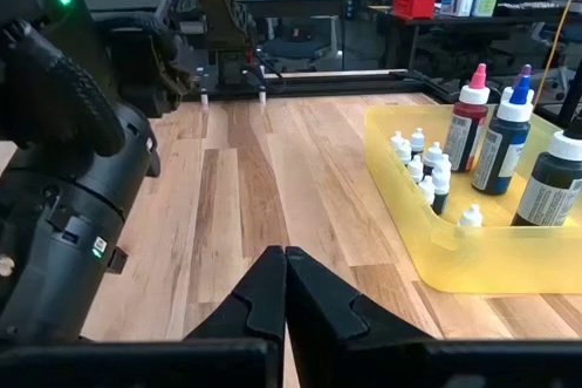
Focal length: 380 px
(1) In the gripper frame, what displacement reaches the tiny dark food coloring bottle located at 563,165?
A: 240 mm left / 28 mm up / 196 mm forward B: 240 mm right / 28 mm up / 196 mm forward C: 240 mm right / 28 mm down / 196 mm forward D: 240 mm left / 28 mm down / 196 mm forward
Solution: C
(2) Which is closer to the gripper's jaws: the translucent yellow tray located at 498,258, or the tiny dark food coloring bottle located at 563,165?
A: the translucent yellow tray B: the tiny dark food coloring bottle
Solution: A
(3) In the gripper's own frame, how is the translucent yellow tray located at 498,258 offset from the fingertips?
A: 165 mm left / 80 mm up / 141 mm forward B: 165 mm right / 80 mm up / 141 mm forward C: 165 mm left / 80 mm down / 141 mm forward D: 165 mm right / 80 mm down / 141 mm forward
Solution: D
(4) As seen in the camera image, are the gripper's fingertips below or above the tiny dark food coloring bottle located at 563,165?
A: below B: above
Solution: A
